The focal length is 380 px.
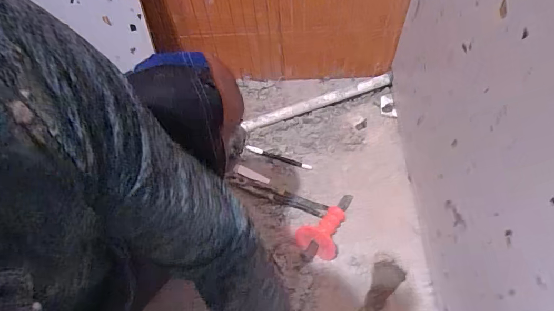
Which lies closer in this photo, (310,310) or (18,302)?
(18,302)

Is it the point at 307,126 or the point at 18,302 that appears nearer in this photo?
the point at 18,302

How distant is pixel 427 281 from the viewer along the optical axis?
681 mm

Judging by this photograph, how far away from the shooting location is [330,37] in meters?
0.88

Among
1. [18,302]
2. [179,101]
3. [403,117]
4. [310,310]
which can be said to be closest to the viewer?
[18,302]

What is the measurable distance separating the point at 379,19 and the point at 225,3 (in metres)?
0.34

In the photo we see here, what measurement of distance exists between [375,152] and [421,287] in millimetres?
287

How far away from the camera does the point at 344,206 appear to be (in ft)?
2.51

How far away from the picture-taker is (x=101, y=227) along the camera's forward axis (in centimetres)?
22.6

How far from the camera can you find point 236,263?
1.145ft

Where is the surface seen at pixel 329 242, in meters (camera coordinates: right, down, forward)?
(0.094, 0.157, 0.675)

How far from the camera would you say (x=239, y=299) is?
0.37 metres

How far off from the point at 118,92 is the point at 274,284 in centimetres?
23.4

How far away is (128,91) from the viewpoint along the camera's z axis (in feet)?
0.78

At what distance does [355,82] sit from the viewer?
0.92m

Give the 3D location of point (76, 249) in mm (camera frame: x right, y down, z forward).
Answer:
(-112, 53, 210)

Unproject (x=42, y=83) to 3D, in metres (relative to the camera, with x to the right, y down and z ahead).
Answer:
(-0.113, -0.035, 0.182)

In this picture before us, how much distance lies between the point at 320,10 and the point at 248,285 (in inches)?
25.42

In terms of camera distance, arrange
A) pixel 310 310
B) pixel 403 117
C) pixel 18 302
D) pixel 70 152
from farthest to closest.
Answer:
1. pixel 403 117
2. pixel 310 310
3. pixel 70 152
4. pixel 18 302

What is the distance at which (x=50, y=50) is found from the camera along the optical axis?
0.19 m

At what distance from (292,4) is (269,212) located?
441mm

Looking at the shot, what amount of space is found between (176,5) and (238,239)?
622mm
